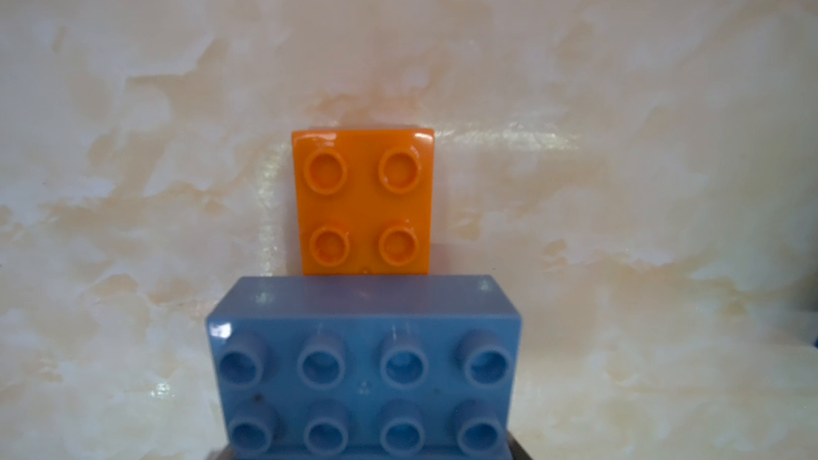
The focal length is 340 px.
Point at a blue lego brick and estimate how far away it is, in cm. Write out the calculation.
Position in the image: (381, 352)
Edge pixels: (214, 365), (514, 365)
Size in the image = 514 - 214 = 300 px
True size ≈ 6.3 cm
Depth = focal length * true size / size in the image = 340 * 6.3 / 300 = 7.1 cm
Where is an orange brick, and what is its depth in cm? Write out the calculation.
Position in the image: (363, 174)
Edge pixels: (297, 202), (431, 201)
Size in the image = sqrt((431 - 297)^2 + (202 - 201)^2) = 134 px
True size ≈ 3.3 cm
Depth = focal length * true size / size in the image = 340 * 3.3 / 134 = 8.4 cm
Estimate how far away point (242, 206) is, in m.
0.100
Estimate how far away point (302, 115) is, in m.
0.092
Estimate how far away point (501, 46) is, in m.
0.087
